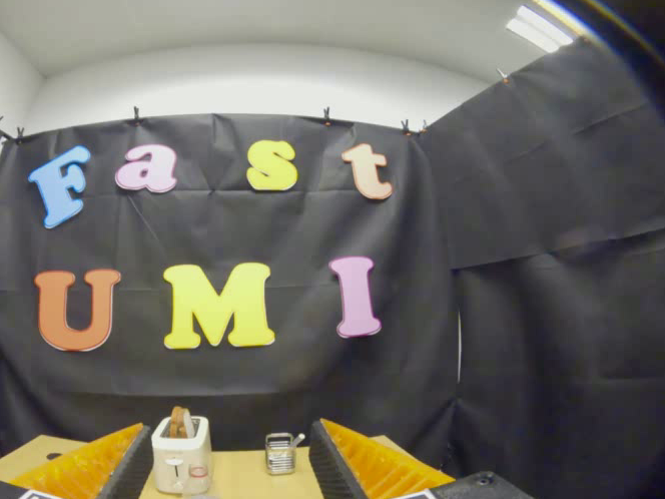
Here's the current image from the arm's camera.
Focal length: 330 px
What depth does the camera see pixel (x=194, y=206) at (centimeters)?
105.3 cm
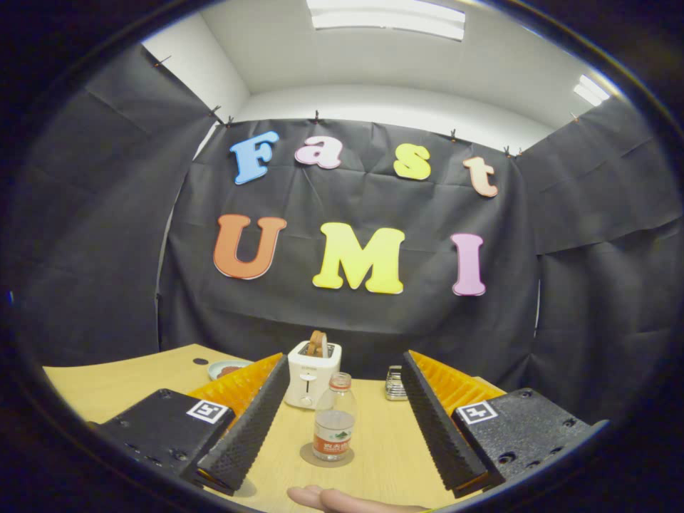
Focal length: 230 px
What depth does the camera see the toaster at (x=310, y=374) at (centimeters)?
45.4 cm
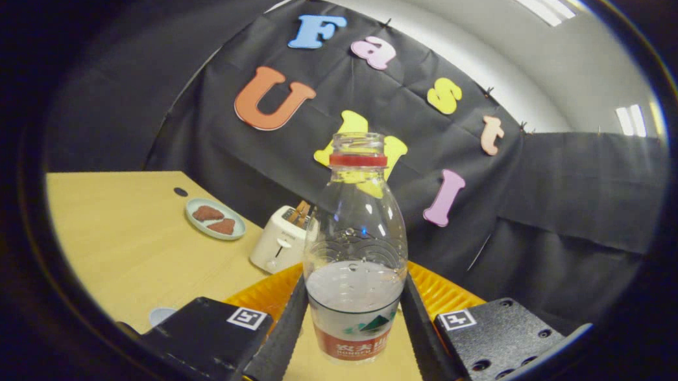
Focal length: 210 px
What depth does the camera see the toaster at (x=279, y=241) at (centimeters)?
48.1 cm
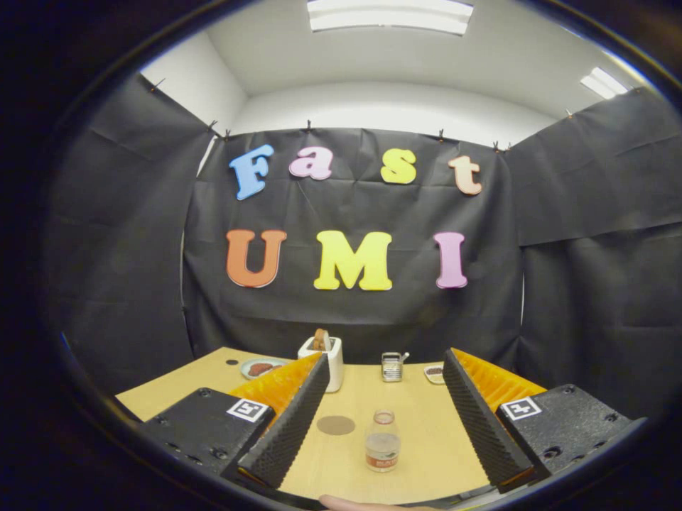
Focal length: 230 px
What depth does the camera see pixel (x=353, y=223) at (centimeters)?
109.1 cm
